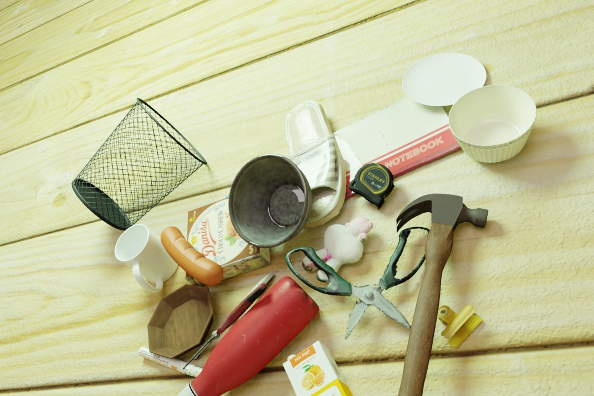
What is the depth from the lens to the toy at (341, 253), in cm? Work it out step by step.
Edge pixels: (366, 218), (317, 279)
Actual span across the line of sight ≈ 11.8 cm
Span in pixels = √((366 − 317)² + (279 − 218)²) = 78 px
Focal length ≈ 510 px
Depth = focal length × actual span ÷ span in pixels = 510 × 11.8 ÷ 78 = 77.2 cm
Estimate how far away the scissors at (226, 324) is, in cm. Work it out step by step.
Edge pixels: (274, 274), (183, 367)
Actual span across the line of sight ≈ 19.6 cm
Span in pixels = √((274 − 183)² + (367 − 274)²) = 130 px
Depth = focal length × actual span ÷ span in pixels = 510 × 19.6 ÷ 130 = 76.9 cm
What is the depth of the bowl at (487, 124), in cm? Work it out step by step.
Edge pixels: (448, 118), (536, 118)
Actual span across the line of sight ≈ 12.7 cm
Span in pixels = 536 − 448 = 88 px
Depth = focal length × actual span ÷ span in pixels = 510 × 12.7 ÷ 88 = 73.6 cm
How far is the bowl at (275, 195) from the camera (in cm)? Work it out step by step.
Edge pixels: (270, 154), (270, 248)
Actual span across the line of sight ≈ 14.8 cm
Span in pixels = 248 − 154 = 94 px
Depth = focal length × actual span ÷ span in pixels = 510 × 14.8 ÷ 94 = 80.3 cm
